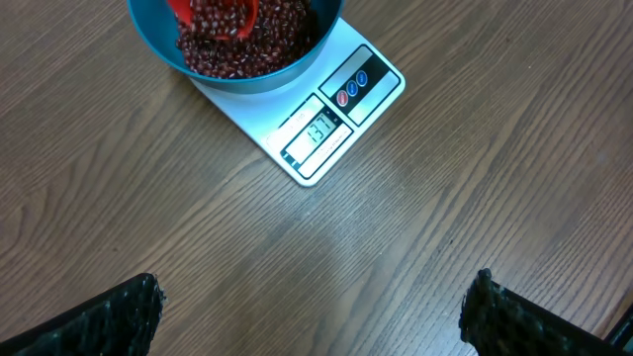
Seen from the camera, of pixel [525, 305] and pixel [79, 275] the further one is pixel [79, 275].
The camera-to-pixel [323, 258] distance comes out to 313 mm.
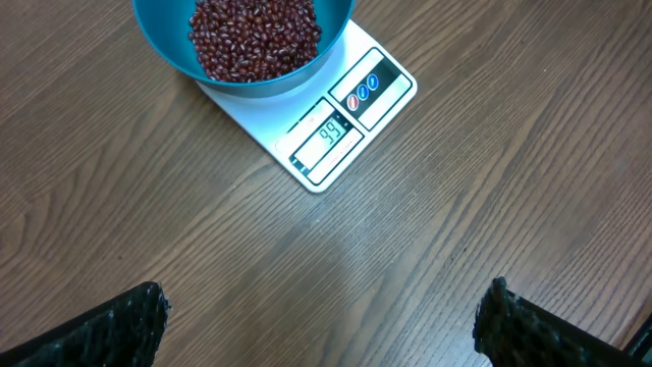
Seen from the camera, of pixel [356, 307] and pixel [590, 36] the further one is pixel [590, 36].
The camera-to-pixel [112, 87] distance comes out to 336 mm.
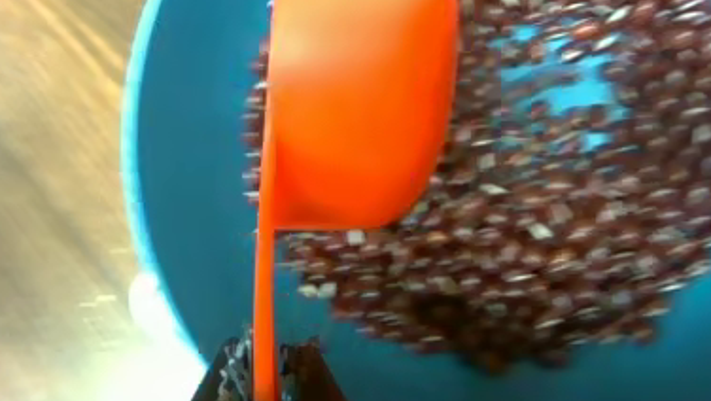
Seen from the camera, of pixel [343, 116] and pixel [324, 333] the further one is pixel [324, 333].
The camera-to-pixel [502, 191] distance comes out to 169 mm.
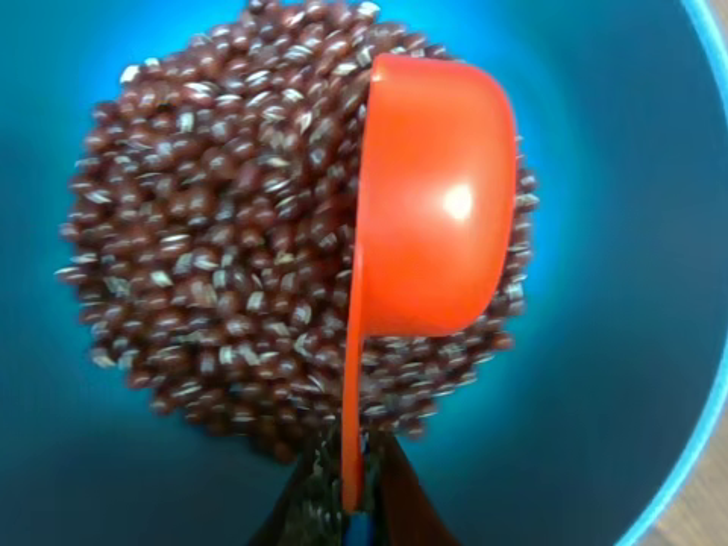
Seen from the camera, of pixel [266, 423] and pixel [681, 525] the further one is pixel [681, 525].
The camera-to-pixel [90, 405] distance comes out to 119 mm.
